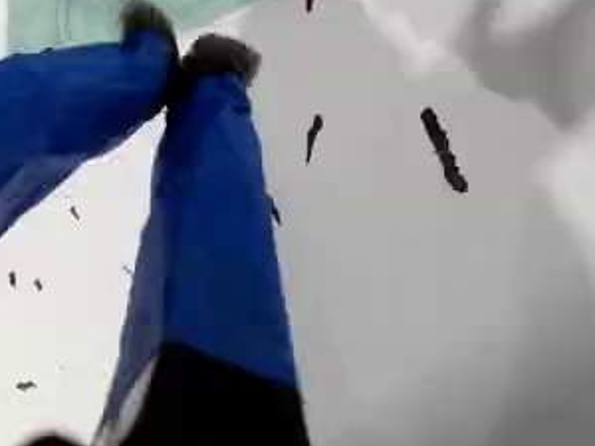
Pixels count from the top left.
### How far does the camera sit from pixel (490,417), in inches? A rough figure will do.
About 7 inches from the camera.

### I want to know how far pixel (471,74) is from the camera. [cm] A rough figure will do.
It's roughly 17 centimeters from the lens.

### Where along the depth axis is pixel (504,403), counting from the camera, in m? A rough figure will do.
The camera is 0.18 meters from pixel (504,403).

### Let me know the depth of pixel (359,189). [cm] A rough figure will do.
Maybe 18 centimeters.

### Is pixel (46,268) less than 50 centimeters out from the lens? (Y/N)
Y.

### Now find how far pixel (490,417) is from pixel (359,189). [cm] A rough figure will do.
I'd say 5 centimeters.

